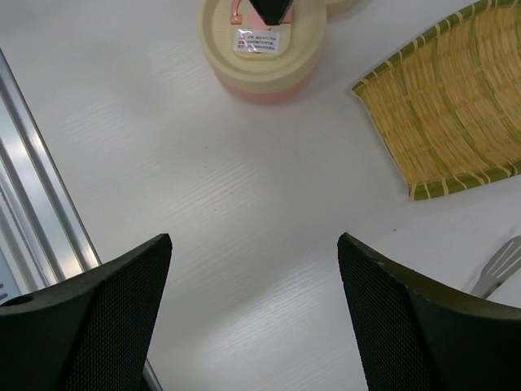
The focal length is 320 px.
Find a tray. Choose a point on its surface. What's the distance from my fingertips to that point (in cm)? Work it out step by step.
Where the fingertips would meet: pixel (252, 241), depth ≈ 14.9 cm
Tray: pixel (456, 107), depth ≈ 32.6 cm
Ahead = object depth − fingertip depth = 32.6 − 14.9 = 17.7 cm
Right of the fingertips ≈ 20.6 cm
Down from the fingertips ≈ -11.4 cm
Straight-line distance = √(ahead² + right² + down²) = √(17.7² + 20.6² + (-11.4)²) = 29.5 cm
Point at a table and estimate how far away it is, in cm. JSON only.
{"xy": [245, 204], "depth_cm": 33.6}
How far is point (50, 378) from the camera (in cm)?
6.7
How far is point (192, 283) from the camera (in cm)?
33.4
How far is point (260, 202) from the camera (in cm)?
33.6
